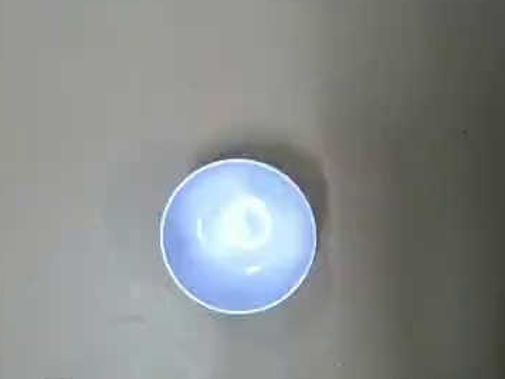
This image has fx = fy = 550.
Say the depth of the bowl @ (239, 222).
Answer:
52.1 cm
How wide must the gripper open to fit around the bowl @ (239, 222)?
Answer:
13.8 cm
